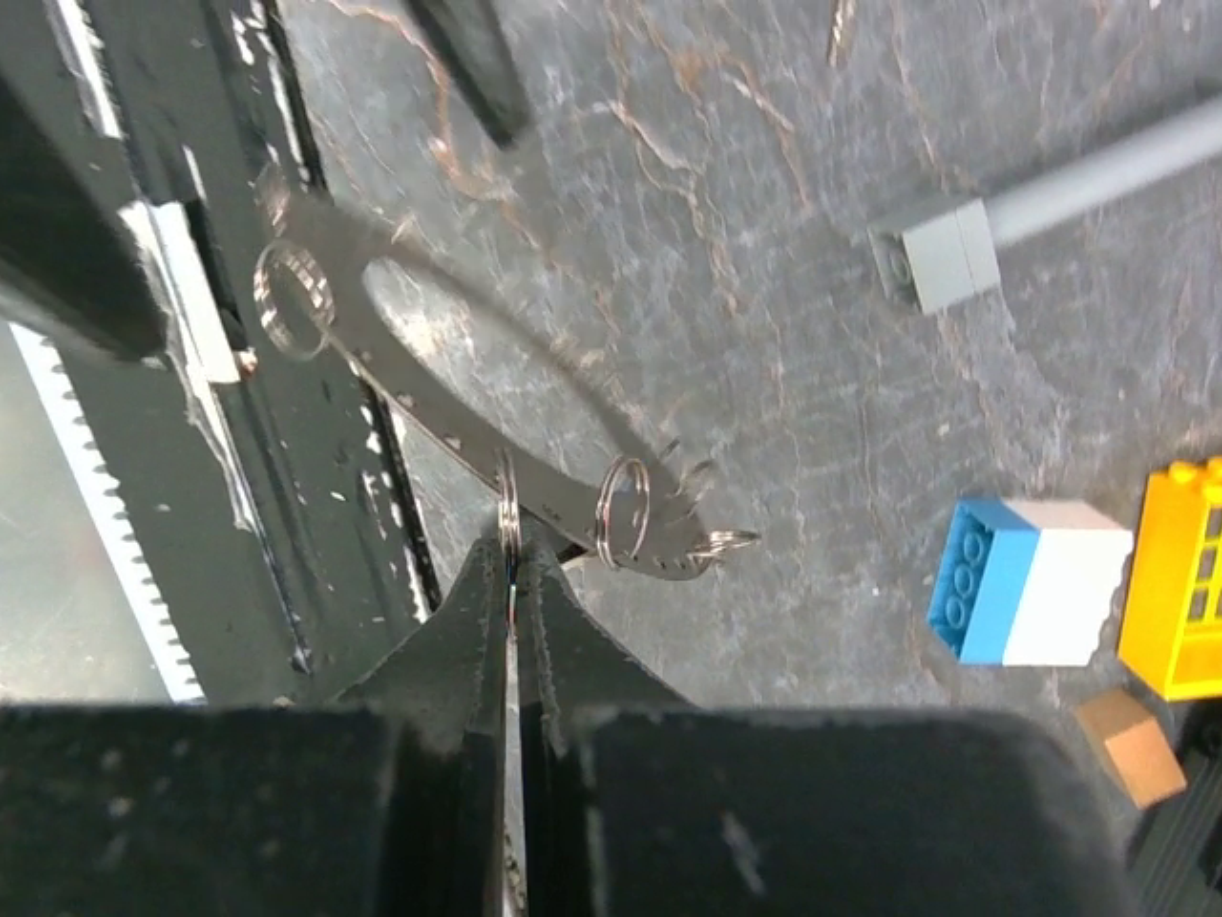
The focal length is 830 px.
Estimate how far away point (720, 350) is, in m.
0.33
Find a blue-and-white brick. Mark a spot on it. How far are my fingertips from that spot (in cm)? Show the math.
Where the fingertips would meet: pixel (514, 554), depth ≈ 15.0 cm
Blue-and-white brick: pixel (1035, 553), depth ≈ 33.2 cm
Forward = object depth - fingertip depth = 33.2 - 15.0 = 18.2 cm
Right of the fingertips ≈ 20.9 cm
Down from the fingertips ≈ 2.0 cm
Distance = sqrt(forward^2 + right^2 + down^2) = sqrt(18.2^2 + 20.9^2 + 2.0^2) = 27.8 cm
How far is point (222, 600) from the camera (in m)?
0.36
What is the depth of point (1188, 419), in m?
0.35
